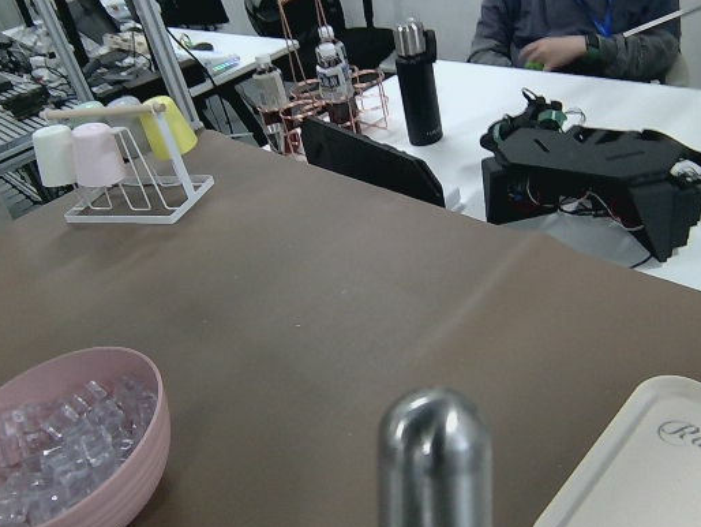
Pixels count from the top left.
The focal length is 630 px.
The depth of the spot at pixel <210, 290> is 0.84 m.
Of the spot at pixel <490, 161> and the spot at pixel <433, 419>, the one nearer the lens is the spot at pixel <433, 419>.
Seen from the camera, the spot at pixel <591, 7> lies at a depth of 1.65 m.
